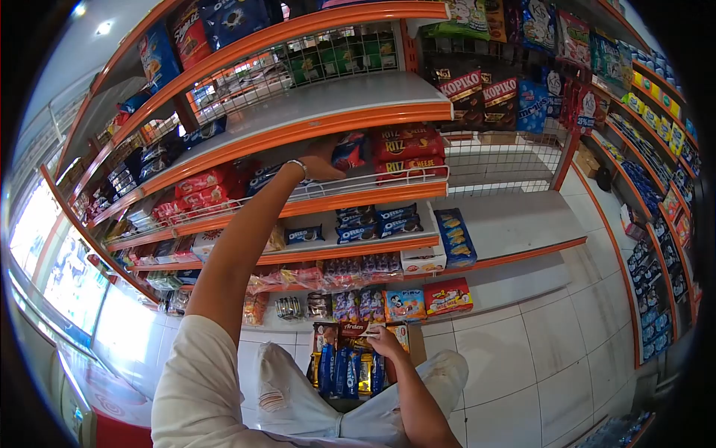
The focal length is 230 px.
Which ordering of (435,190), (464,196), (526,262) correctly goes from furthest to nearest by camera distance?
1. (464,196)
2. (526,262)
3. (435,190)

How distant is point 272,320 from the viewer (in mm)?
1049

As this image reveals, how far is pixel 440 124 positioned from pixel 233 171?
1.999ft

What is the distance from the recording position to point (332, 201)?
1.787 feet

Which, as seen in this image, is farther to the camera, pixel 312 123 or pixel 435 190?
pixel 435 190

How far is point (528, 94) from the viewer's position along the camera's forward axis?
1.543 ft

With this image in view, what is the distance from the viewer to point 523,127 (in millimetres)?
543

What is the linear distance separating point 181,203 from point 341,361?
713mm

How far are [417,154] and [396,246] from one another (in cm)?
30.3

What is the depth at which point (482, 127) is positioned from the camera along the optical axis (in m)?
0.544

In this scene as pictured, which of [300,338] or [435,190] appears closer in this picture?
[435,190]

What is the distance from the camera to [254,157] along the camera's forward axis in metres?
0.775

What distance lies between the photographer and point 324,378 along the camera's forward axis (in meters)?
0.611

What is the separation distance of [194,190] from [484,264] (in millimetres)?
1025

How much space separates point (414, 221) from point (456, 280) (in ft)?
1.719

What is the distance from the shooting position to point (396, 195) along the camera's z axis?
20.82 inches

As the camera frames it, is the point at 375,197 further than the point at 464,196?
No

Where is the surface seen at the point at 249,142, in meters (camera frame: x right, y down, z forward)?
(-0.220, -0.178, 0.405)

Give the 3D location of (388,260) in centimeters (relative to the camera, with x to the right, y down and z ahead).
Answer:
(11.1, 11.0, 82.2)

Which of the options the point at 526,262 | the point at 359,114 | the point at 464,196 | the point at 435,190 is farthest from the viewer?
the point at 464,196

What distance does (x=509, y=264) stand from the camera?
0.805m

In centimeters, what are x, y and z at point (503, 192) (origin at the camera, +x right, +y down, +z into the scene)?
(75.4, -19.4, 100.9)

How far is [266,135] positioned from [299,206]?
20.2 cm
